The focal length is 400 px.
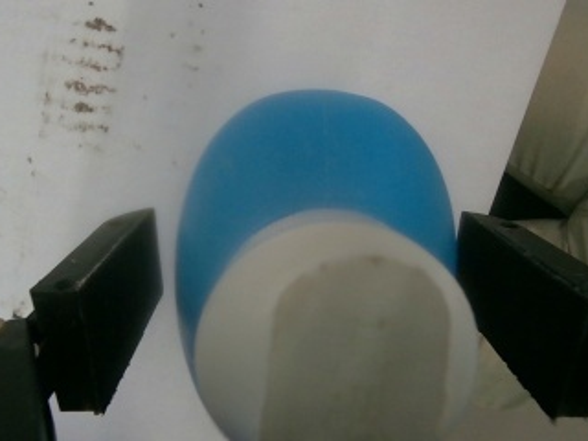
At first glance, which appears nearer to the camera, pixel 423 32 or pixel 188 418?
pixel 423 32

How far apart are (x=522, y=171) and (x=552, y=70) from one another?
103 millimetres

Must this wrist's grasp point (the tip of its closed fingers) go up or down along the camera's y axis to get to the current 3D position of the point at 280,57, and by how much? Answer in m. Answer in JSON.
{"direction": "up", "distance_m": 0.096}

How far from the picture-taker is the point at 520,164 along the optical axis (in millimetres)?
411

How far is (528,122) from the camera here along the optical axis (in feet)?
1.23

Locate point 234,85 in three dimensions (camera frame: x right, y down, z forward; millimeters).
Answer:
(-33, -75, 218)

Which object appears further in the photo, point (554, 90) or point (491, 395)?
point (491, 395)

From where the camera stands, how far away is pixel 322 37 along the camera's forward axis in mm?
216

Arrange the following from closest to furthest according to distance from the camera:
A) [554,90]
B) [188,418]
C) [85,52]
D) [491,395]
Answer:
[85,52] → [188,418] → [554,90] → [491,395]

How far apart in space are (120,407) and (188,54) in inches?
8.72

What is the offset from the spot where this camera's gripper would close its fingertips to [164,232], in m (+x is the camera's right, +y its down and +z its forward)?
(-0.078, -0.001, 0.117)

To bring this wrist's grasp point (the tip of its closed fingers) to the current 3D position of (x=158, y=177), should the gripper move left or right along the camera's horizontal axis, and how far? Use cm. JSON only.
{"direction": "left", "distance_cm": 8.0}

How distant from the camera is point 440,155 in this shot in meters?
0.23

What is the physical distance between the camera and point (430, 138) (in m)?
0.23

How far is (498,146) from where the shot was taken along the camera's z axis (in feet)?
0.76

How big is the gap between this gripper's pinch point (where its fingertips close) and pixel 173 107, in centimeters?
14.4

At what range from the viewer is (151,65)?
0.704ft

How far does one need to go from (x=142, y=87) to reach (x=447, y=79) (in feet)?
0.55

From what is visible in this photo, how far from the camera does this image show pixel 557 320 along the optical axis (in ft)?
0.25

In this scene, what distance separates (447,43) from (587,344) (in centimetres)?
19.1

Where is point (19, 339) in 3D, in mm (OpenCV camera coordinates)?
(-46, 20, 63)

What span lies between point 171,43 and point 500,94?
0.598 ft

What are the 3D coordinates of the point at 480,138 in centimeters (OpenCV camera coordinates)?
(10.4, -4.6, 23.0)

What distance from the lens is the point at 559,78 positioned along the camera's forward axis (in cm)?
35.0

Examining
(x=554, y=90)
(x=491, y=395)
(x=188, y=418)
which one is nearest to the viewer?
(x=188, y=418)

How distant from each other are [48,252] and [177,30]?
0.15 meters
